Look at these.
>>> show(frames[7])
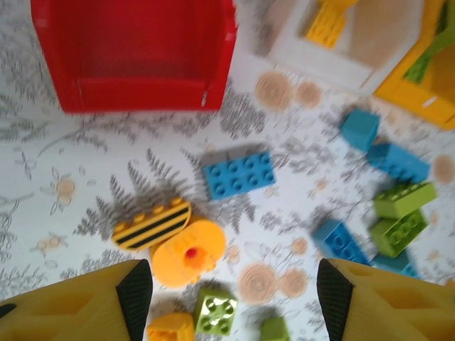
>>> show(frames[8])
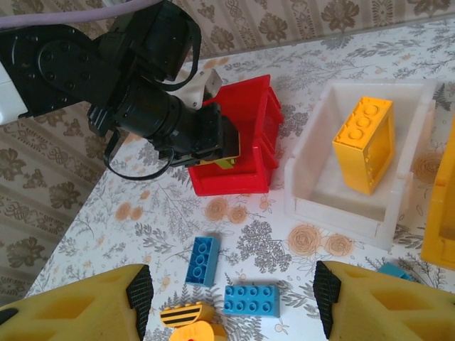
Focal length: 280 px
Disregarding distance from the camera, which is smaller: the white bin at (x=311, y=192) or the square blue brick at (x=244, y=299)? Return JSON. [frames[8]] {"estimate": "square blue brick"}
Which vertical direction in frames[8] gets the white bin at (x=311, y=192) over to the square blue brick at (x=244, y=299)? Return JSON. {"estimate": "down"}
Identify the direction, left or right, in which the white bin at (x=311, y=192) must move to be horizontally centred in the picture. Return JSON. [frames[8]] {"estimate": "left"}
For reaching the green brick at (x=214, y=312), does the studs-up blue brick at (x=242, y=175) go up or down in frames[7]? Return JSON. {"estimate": "down"}
